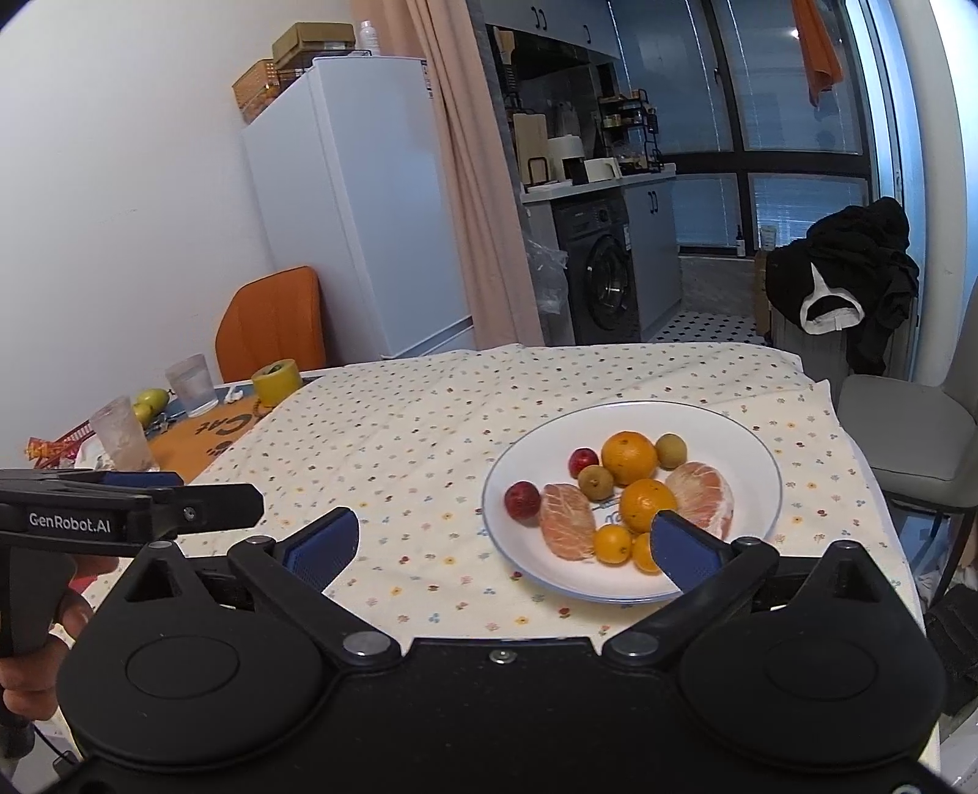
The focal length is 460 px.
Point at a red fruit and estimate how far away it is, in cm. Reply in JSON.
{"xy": [521, 500], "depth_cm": 30.6}
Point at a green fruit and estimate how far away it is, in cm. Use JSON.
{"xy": [596, 480], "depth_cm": 32.4}
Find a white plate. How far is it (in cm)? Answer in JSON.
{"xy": [718, 442], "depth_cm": 32.6}
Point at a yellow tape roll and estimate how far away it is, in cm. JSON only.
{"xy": [280, 378], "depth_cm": 66.0}
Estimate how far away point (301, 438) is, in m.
0.539
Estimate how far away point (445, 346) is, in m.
1.349
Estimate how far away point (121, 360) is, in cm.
103.0
